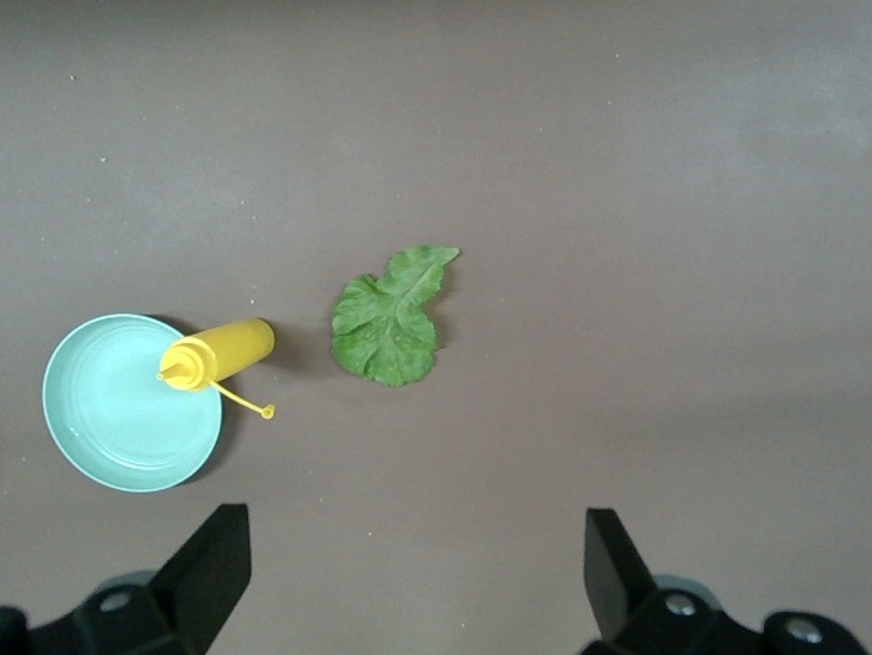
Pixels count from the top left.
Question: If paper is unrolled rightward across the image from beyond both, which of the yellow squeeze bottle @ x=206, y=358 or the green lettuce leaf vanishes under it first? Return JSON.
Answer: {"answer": "the yellow squeeze bottle"}

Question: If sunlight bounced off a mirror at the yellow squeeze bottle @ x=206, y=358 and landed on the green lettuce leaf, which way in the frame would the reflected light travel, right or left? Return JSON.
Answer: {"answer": "right"}

